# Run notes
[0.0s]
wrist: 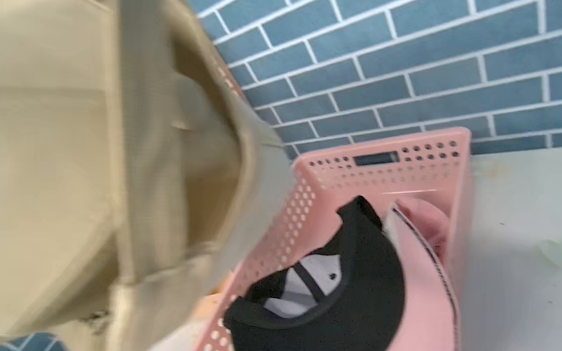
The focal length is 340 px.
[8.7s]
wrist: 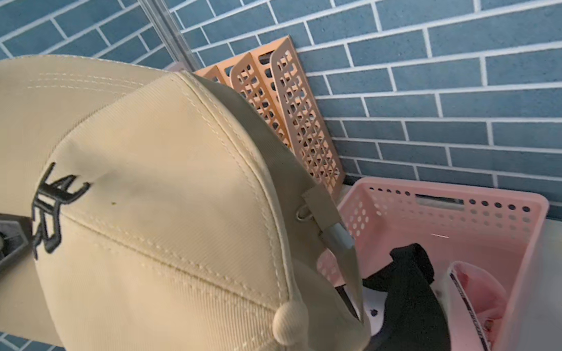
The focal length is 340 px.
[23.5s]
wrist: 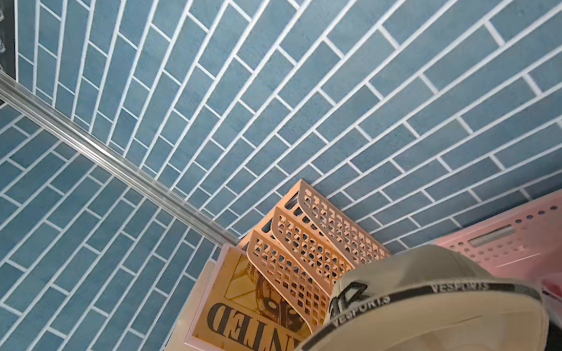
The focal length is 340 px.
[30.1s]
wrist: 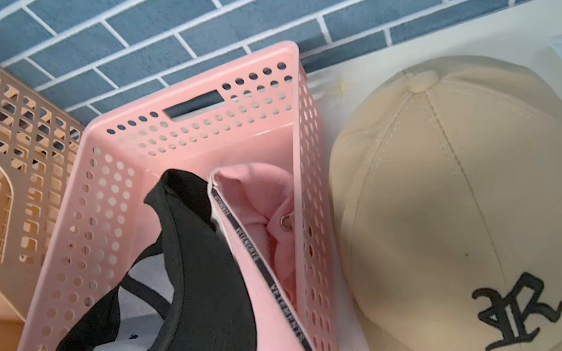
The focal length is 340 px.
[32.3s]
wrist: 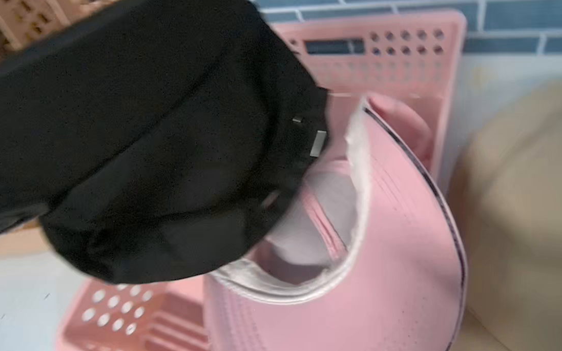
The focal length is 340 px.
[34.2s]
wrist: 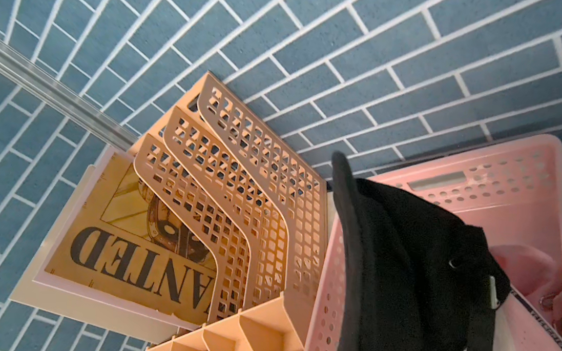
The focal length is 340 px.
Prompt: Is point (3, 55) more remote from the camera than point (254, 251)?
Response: yep

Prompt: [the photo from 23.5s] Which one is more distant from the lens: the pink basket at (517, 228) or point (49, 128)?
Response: Between the pink basket at (517, 228) and point (49, 128), the object deeper in the scene is point (49, 128).

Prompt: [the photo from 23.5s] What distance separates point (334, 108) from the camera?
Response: In camera coordinates, point (334, 108) has a depth of 561mm.

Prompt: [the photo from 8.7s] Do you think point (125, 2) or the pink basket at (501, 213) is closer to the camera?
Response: Of point (125, 2) and the pink basket at (501, 213), the camera is closer to the pink basket at (501, 213).

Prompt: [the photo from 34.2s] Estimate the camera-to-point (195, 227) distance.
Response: The depth of point (195, 227) is 582mm.

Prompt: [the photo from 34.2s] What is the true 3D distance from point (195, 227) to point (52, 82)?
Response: The vector from point (195, 227) to point (52, 82) has a length of 381mm.

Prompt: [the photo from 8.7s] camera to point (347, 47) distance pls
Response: The estimated depth of point (347, 47) from the camera is 525mm.

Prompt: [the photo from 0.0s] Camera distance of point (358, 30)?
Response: From where the picture was taken, point (358, 30) is about 476mm away.

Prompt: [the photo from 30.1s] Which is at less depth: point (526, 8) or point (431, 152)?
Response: Between point (526, 8) and point (431, 152), the one that comes first in depth is point (431, 152).

